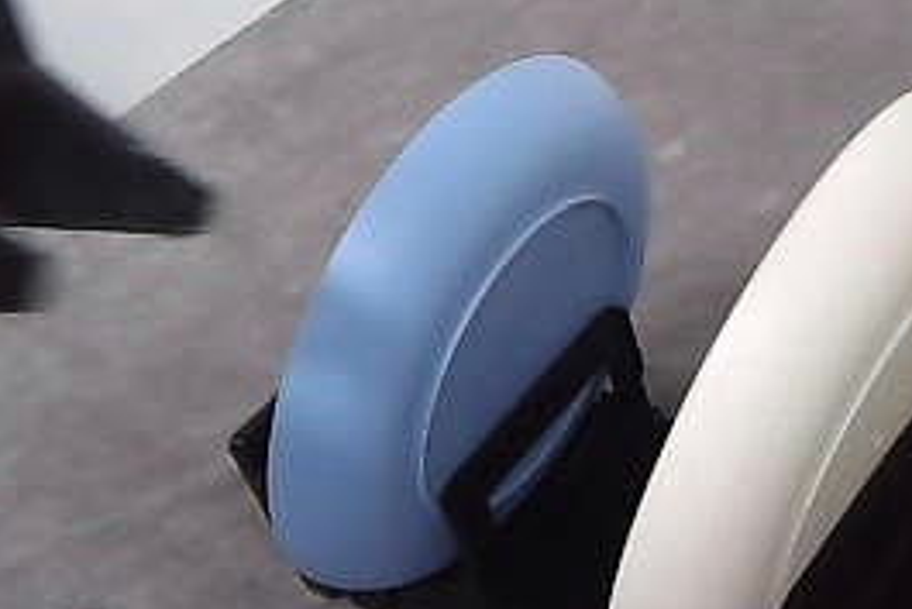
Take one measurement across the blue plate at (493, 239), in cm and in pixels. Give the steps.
Physical size ≈ 18.5 cm
Edges: (286, 552), (610, 90)
Size in pixels = sqrt((610 - 286)^2 + (552 - 90)^2) = 564 px
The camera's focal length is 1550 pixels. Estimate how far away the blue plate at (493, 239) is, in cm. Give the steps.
Depth = focal length * physical size / size in pixels = 1550 * 18.5 / 564 = 50.8 cm
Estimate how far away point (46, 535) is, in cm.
68.6
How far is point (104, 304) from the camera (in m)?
0.836
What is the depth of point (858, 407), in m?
0.394
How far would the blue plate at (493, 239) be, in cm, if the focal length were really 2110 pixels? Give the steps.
Depth = focal length * physical size / size in pixels = 2110 * 18.5 / 564 = 69.2 cm
